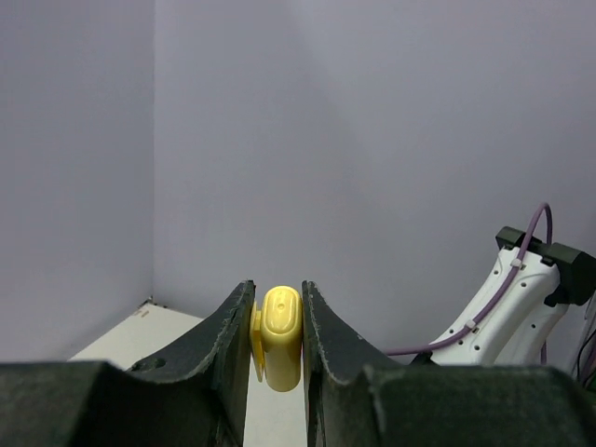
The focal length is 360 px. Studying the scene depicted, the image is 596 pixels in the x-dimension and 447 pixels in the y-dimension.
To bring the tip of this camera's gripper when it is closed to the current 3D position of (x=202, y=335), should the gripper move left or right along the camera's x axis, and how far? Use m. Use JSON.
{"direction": "left", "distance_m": 0.017}

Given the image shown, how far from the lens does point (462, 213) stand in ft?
2.468

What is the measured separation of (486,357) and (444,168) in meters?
0.429

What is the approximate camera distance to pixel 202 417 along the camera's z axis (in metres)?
0.061

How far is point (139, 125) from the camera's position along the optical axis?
825mm

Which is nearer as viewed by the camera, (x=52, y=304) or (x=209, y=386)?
(x=209, y=386)

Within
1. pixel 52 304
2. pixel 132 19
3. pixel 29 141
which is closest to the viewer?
pixel 29 141

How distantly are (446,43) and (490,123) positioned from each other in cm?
17.3

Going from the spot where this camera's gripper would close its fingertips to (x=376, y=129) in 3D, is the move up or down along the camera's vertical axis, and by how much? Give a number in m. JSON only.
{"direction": "up", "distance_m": 0.225}

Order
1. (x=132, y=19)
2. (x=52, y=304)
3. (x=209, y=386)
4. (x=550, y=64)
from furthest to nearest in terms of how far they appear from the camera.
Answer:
(x=132, y=19), (x=52, y=304), (x=550, y=64), (x=209, y=386)

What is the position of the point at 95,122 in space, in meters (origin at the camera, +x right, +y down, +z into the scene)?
(-0.407, -0.203, 0.702)

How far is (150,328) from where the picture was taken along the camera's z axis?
2.816 ft

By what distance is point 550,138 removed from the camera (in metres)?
0.677

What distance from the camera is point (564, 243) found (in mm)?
724

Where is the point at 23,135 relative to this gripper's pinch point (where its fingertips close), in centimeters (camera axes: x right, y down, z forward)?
(-43.5, -16.8, 41.9)

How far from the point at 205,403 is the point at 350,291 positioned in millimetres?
823

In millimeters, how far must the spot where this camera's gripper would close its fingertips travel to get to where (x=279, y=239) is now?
734

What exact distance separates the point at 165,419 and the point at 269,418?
2.250 ft

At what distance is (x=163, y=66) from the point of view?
2.750ft

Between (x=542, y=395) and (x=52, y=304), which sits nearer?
(x=542, y=395)

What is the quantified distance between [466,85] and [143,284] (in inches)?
35.41

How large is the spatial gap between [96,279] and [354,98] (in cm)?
67.9

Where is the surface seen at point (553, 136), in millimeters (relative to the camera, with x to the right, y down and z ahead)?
(470, -169, 675)

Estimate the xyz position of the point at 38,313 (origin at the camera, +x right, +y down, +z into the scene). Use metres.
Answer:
(-0.489, 0.160, 0.661)

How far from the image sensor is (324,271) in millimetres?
871

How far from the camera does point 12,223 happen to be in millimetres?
579
